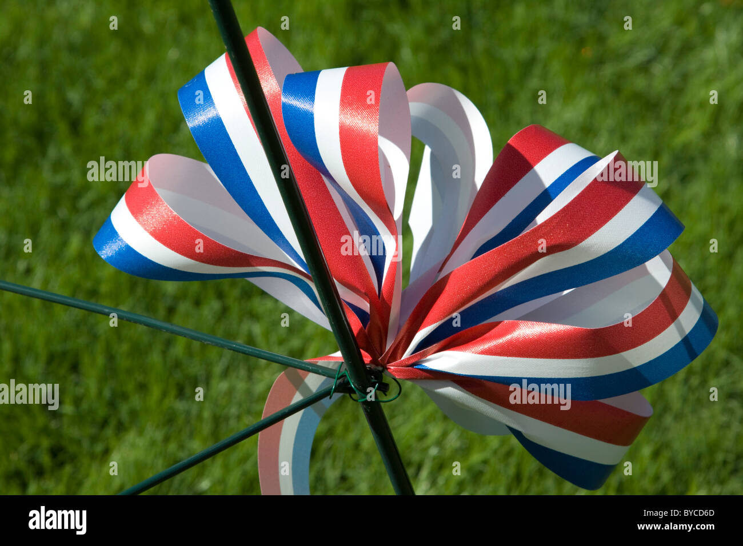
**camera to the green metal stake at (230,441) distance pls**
about 56.0cm

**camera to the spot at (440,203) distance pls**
about 66.5cm

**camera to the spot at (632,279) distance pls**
about 63.2cm

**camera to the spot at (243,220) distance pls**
about 63.9cm

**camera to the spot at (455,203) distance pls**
about 64.8cm

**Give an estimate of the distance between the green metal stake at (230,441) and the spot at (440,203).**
about 19.1cm

